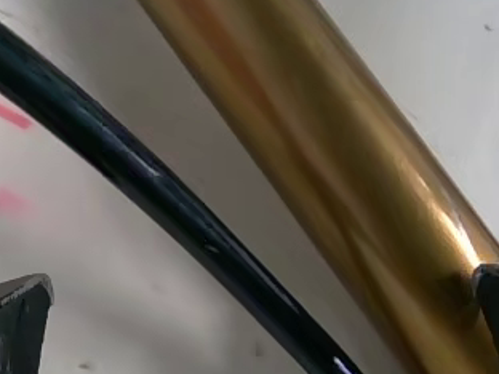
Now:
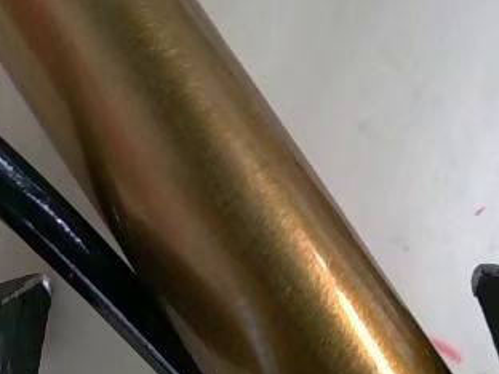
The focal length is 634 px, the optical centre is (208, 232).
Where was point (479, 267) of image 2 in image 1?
on the gripper
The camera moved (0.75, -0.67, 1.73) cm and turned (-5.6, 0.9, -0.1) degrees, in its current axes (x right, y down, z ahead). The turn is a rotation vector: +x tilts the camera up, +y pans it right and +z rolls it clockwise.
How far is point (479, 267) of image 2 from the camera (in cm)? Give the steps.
Same point in image 1: it moves with the camera, so can't triangulate
Depth ≈ 10.3 cm
